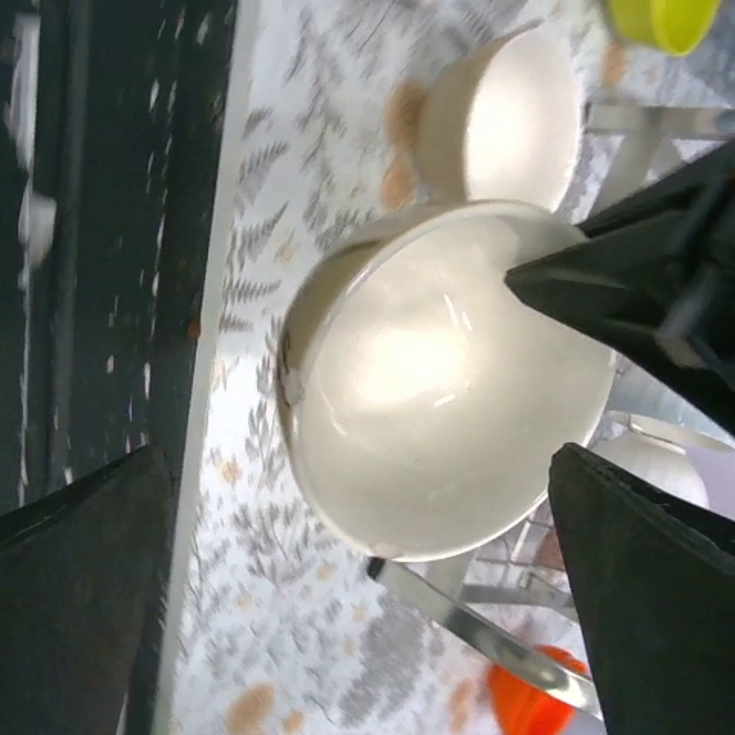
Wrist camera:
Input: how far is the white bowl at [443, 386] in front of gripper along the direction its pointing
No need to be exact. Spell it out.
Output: Seven centimetres
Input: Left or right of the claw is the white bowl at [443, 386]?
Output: Right
